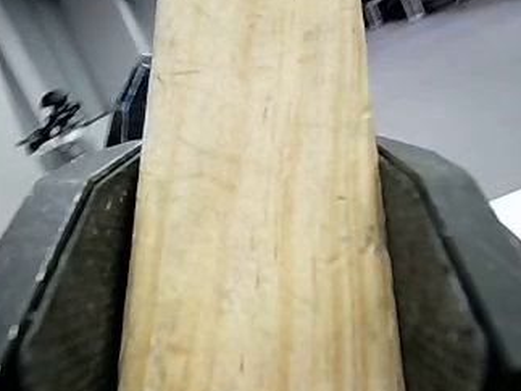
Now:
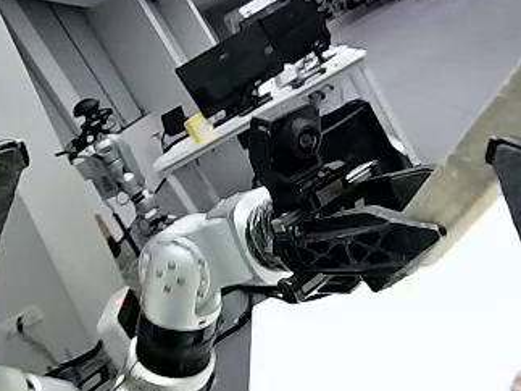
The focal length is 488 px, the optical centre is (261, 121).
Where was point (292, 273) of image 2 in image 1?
moved
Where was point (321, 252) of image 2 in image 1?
moved
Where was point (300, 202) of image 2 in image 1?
moved
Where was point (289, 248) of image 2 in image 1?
moved
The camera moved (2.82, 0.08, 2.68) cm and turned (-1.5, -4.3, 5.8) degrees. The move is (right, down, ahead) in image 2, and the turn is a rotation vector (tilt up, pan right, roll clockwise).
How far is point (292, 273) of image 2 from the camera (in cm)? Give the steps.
Match in image 1: it moved, so can't triangulate
Depth ≈ 30.9 cm
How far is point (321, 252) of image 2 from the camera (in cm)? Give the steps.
Match in image 1: it moved, so can't triangulate
Depth ≈ 29.1 cm
